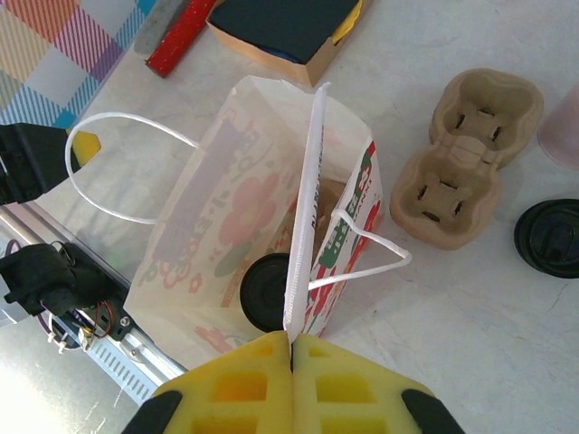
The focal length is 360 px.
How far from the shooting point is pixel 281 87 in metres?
0.281

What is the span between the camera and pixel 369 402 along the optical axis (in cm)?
6.2

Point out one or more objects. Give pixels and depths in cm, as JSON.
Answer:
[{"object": "loose black lid", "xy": [552, 236], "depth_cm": 41.5}, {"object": "takeout coffee", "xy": [265, 303], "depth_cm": 38.8}, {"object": "white straw", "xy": [306, 199], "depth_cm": 11.2}, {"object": "brown cup carrier", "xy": [465, 154], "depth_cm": 40.1}]

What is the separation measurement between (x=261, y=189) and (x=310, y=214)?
0.294m

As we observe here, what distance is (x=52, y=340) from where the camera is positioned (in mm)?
577

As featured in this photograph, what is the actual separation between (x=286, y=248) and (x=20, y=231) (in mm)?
518

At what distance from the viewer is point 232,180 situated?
1.143 feet

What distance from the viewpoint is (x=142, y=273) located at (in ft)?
0.920

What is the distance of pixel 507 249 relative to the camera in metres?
0.449

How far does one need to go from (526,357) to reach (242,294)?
0.345 meters

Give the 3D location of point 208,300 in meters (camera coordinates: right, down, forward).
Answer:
(-0.085, 0.092, 0.396)

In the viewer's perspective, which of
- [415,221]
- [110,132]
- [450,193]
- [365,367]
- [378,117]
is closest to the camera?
[365,367]

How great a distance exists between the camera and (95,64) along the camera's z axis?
72.3 centimetres

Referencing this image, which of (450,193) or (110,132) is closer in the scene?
(450,193)

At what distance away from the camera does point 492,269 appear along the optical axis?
44.8 centimetres

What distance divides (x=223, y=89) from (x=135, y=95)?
0.181 meters

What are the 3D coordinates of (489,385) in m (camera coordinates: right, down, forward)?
(0.245, 0.201, 0.422)

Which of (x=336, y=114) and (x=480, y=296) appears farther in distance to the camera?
(x=480, y=296)
